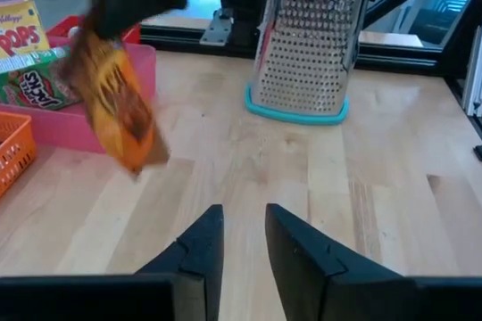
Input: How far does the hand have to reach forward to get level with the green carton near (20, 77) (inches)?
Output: 11.9in ahead.
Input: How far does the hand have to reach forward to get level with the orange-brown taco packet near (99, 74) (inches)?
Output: 3.4in ahead.
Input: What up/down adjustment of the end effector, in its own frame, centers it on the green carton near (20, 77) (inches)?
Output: Shift 1.3in up.
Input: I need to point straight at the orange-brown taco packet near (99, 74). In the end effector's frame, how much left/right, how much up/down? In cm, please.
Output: The gripper should go 8.1cm left and 4.6cm up.
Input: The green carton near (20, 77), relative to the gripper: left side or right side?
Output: Confirmed: left.
